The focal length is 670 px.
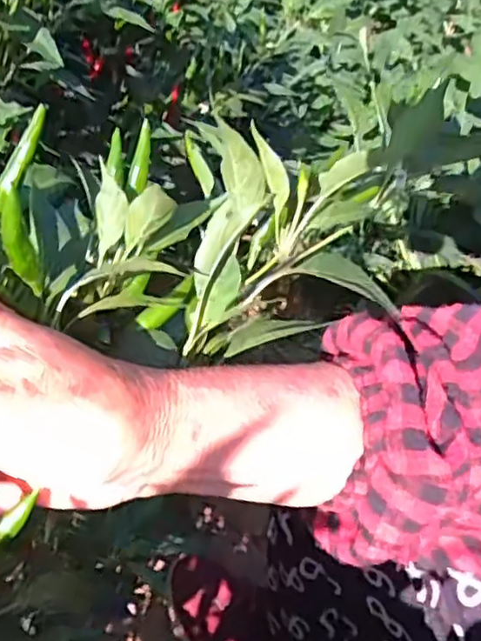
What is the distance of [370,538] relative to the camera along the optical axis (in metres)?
0.257

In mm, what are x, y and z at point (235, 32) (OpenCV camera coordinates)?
(-5, -291, 663)

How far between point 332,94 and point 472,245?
390 mm

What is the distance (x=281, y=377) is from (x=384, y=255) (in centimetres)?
70.6

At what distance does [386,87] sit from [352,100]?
107 mm

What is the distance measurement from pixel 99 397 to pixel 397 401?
0.108m

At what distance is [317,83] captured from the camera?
1.048m

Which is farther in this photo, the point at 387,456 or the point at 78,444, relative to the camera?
the point at 387,456

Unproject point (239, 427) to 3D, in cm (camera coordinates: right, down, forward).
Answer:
(0.0, 3.7, 23.8)

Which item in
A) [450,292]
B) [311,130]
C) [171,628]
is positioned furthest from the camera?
[311,130]

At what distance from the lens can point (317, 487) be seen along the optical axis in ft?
0.864

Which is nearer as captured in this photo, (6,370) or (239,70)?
(6,370)

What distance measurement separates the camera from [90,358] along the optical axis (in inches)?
8.41

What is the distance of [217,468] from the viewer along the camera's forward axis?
0.239m

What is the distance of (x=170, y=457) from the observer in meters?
0.225

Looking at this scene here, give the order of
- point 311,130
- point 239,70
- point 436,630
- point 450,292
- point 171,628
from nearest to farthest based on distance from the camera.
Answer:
1. point 436,630
2. point 239,70
3. point 171,628
4. point 450,292
5. point 311,130

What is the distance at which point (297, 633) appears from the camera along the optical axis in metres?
0.564

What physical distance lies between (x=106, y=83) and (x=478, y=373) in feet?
1.903

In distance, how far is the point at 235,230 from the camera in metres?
0.266

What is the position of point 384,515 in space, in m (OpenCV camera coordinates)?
(0.052, 0.070, 0.249)

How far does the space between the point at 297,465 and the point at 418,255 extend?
0.709m

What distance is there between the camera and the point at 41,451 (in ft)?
0.668
